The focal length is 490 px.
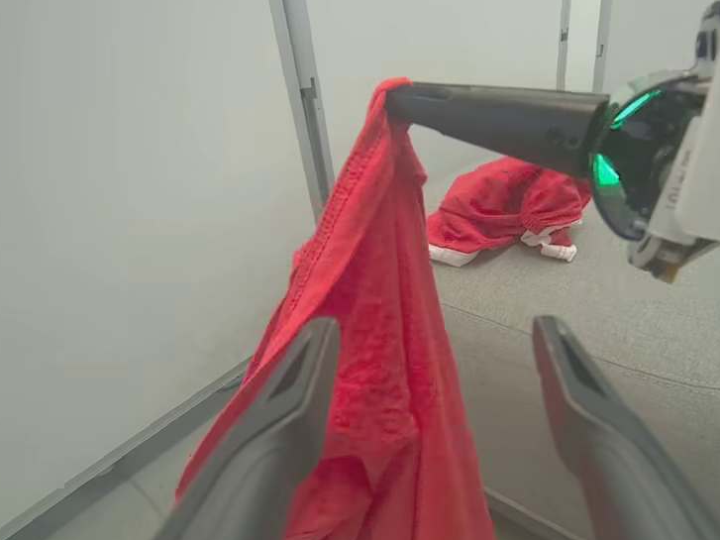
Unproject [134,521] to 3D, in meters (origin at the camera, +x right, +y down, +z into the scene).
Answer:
(-0.326, 0.367, 0.737)

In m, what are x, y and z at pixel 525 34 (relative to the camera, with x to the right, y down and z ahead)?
(0.459, -0.661, 1.322)

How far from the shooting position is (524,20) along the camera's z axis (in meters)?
1.296

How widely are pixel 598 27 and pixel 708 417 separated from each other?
140.2 cm

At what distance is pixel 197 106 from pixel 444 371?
0.665 metres

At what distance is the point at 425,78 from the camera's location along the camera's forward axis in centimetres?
107.9

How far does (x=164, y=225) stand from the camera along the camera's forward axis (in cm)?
74.7

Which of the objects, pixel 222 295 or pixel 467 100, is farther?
pixel 222 295

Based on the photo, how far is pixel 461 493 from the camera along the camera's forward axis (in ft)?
0.642

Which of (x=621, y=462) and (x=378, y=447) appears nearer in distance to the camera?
(x=621, y=462)

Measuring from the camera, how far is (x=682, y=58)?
1.250 meters

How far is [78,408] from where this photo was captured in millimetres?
713

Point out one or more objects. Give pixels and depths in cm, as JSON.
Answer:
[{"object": "hanging clothing", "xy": [375, 313], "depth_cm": 19.0}]

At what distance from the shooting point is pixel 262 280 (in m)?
0.901

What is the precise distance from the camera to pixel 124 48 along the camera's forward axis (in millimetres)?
656

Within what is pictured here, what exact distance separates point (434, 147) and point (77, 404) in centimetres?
84.7

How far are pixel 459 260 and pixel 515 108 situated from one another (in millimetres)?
383

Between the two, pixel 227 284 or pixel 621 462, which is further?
pixel 227 284
